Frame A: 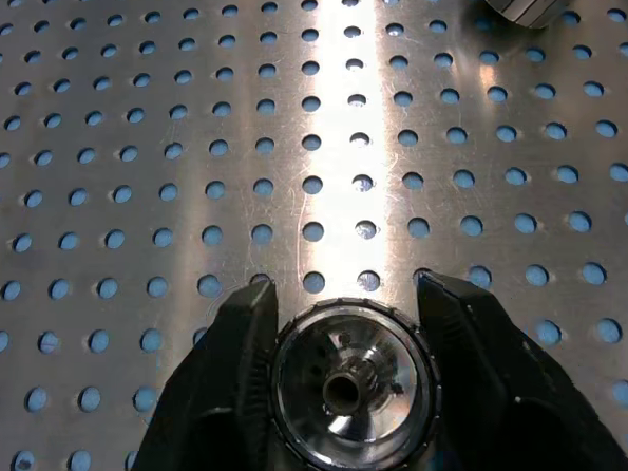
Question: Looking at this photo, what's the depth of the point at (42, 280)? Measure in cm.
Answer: 13.2 centimeters or so.

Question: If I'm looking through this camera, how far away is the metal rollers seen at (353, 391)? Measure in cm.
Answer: It's roughly 8.8 centimeters from the lens.

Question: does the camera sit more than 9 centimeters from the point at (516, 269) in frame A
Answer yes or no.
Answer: Yes

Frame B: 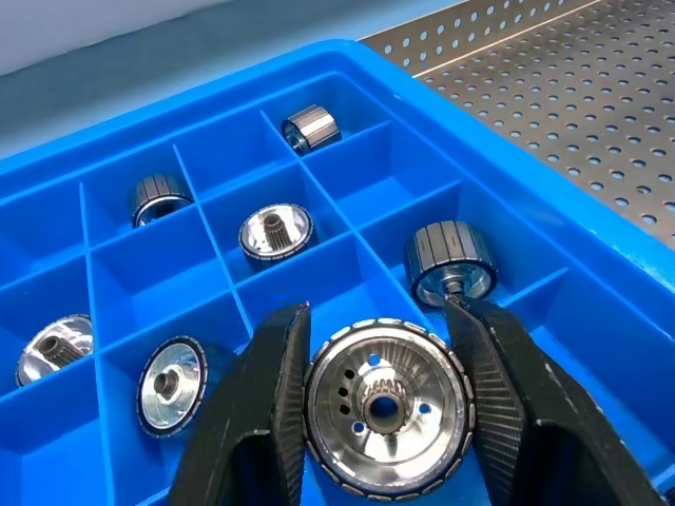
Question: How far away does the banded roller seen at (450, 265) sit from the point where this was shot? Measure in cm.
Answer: Roughly 15.5 centimeters.

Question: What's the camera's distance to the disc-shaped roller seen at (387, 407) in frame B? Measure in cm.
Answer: 9.2 centimeters.

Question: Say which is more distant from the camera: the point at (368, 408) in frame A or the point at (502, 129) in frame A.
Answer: The point at (502, 129) in frame A, I'd say.

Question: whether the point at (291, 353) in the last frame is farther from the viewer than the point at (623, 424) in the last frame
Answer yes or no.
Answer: No

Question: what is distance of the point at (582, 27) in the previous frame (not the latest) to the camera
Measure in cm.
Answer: I'd say 15.4 centimeters.

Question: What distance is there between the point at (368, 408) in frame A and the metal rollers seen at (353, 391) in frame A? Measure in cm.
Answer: About 0.5 centimeters, straight-line.

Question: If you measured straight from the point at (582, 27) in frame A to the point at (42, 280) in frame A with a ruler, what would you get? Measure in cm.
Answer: My estimate is 20.9 centimeters.

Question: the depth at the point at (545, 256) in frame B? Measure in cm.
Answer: The point at (545, 256) in frame B sits about 14.6 centimeters away.

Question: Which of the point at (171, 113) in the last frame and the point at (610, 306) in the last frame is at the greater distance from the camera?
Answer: That's the point at (171, 113) in the last frame.

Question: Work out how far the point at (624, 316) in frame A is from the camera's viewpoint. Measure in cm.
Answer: About 11.5 centimeters from the camera.

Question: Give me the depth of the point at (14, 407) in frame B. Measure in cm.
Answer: Depth: 14.4 centimeters.

